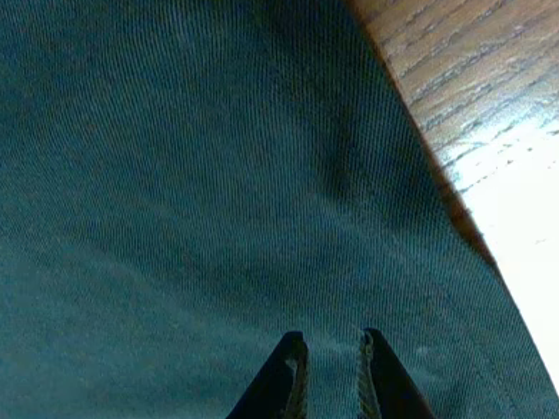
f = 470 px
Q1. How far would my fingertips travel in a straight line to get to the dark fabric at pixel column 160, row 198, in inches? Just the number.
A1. 3

